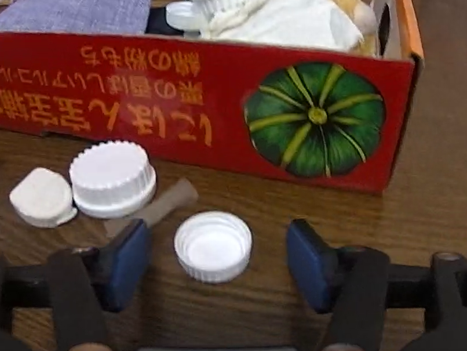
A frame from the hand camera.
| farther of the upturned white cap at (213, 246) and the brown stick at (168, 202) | the brown stick |
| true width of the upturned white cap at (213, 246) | 3.0 centimetres |
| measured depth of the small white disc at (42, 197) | 18.5 centimetres |
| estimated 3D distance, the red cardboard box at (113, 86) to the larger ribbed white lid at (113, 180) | 4.5 centimetres |
